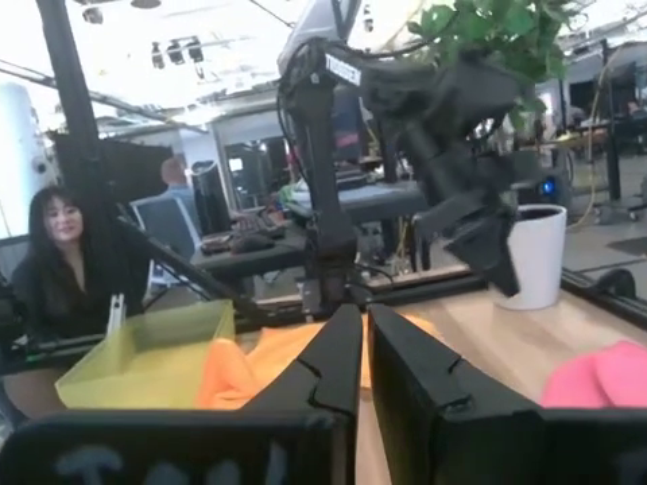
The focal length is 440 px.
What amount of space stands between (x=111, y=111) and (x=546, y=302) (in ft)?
15.17

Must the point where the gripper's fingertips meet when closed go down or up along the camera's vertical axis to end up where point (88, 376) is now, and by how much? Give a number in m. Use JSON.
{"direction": "down", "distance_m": 0.156}

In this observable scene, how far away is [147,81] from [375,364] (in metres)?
4.89

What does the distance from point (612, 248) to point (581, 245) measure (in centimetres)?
25.4

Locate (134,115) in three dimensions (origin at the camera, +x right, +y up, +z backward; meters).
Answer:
(-1.901, 1.278, -4.364)

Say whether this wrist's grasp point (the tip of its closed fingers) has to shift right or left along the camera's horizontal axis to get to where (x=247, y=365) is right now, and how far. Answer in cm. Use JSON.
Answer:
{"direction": "left", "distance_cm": 10.0}

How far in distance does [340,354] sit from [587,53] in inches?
210.82

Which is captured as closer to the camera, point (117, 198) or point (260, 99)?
point (117, 198)

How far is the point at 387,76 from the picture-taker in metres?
0.48

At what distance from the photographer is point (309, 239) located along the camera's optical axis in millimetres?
769

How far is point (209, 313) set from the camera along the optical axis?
2.441 ft

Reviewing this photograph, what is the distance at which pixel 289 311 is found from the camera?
0.76m

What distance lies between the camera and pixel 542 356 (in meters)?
0.52

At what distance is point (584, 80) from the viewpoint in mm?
4392

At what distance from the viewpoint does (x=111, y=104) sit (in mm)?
4310

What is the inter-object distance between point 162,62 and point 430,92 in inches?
180.13

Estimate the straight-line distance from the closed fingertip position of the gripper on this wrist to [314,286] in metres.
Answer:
0.72

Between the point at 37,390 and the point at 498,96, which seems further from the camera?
the point at 37,390

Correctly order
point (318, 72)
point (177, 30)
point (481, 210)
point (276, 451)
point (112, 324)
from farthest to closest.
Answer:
point (177, 30)
point (112, 324)
point (318, 72)
point (481, 210)
point (276, 451)

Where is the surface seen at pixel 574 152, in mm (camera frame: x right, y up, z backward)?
(2599, 927, -4511)

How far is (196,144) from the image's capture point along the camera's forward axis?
4.50m

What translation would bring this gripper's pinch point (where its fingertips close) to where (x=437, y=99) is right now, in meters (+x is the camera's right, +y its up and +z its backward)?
(0.100, 0.157, -0.312)

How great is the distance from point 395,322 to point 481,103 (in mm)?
352

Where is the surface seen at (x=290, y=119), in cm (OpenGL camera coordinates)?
(-5.4, 20.2, -71.8)

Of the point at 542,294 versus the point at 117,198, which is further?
the point at 117,198

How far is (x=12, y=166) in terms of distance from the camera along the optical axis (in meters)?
3.52

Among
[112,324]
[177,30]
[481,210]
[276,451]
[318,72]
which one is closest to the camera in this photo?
[276,451]
